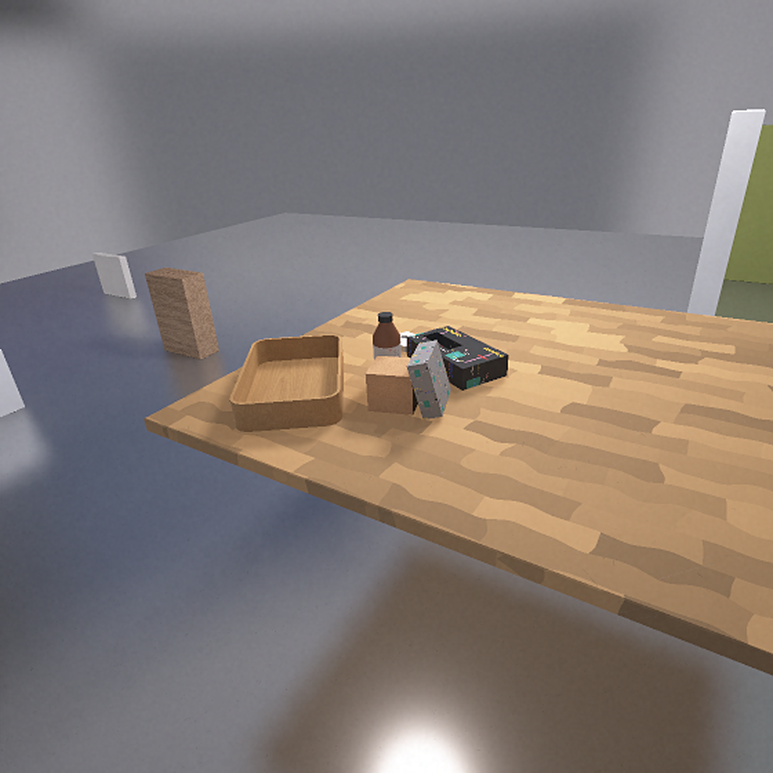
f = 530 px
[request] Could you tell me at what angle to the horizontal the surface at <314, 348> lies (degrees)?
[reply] 90°.
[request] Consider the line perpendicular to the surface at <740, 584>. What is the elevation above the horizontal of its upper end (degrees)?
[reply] 90°.
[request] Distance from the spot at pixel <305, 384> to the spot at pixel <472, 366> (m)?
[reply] 0.352 m.
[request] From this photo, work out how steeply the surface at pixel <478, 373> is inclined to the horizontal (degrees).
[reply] 89°.
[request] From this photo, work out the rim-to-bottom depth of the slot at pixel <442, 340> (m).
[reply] 0.026 m.
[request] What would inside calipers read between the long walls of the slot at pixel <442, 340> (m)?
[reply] 0.040 m.
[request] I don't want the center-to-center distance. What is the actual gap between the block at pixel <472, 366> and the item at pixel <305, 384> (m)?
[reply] 0.147 m.
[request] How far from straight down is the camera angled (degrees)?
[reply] 63°.
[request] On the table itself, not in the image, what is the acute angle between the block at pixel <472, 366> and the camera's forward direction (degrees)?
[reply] 29°.
